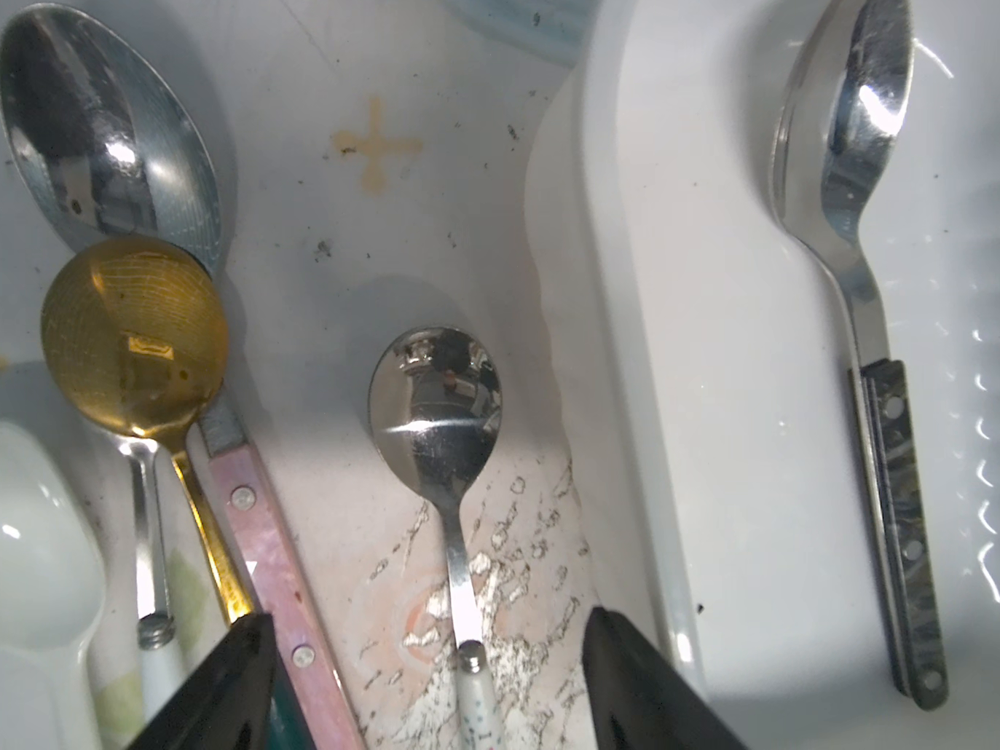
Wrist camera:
(1) If this picture were rotated 180 degrees, would the pink-handled silver spoon @ (100, 125) end up to the left or right of the small silver spoon @ (435, 399)?
Solution: right
(2) After trading the spots of the small silver spoon @ (435, 399) and the gold-bowled spoon @ (136, 330), which way would the gold-bowled spoon @ (136, 330) have moved in the picture, left or right?
Solution: right
(3) Which way should I slide the crop box to centre the pink-handled silver spoon @ (100, 125), right or left?
Solution: left
(4) To get the white spoon @ (3, 543) out of the picture by the shortest sideways route, do I slide it right or left?
Solution: left
